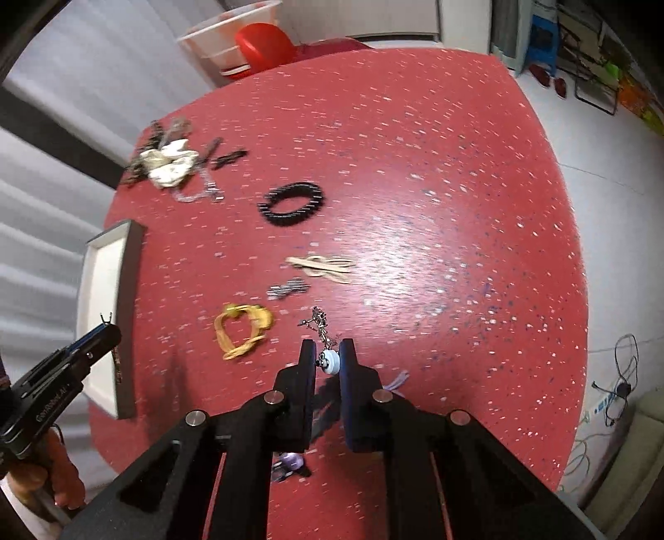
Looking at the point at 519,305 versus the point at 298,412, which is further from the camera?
the point at 519,305

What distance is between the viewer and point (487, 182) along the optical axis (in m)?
0.186

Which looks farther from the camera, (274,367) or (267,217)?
(267,217)

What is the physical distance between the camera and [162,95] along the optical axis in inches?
22.60

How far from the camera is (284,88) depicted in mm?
293

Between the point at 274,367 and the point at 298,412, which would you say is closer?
the point at 298,412

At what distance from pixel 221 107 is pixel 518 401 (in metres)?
0.543

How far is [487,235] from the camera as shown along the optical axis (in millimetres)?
179

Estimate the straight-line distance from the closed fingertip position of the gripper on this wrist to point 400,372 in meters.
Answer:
0.082

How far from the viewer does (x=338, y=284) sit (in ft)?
0.683

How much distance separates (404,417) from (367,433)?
0.011 meters

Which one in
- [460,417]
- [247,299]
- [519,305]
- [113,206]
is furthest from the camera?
[113,206]

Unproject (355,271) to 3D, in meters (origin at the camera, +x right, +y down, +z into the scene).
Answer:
(0.025, -0.009, 0.206)

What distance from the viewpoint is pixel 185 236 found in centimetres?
27.6

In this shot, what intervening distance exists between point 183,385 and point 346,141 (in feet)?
1.037

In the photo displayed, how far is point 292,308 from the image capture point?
216 millimetres

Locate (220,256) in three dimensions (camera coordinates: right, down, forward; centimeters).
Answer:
(-11.0, -2.8, 25.2)

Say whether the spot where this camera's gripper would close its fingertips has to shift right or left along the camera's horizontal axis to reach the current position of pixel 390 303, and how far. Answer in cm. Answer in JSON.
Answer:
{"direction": "right", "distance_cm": 5.0}

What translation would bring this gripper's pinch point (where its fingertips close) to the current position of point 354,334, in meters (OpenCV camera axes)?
(0.022, 0.004, 0.067)

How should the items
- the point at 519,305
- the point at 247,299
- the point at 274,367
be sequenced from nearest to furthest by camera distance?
the point at 519,305, the point at 274,367, the point at 247,299

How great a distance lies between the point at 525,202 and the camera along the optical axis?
172 mm

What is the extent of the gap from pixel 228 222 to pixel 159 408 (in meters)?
0.245

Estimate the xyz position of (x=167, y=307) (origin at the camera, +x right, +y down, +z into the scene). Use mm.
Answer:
(-189, 29, 264)

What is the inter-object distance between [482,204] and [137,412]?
481 mm

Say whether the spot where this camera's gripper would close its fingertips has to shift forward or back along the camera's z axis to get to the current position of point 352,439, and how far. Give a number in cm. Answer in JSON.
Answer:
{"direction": "back", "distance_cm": 6.9}

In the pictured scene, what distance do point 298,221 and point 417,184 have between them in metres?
0.114

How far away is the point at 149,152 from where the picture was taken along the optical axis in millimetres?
275
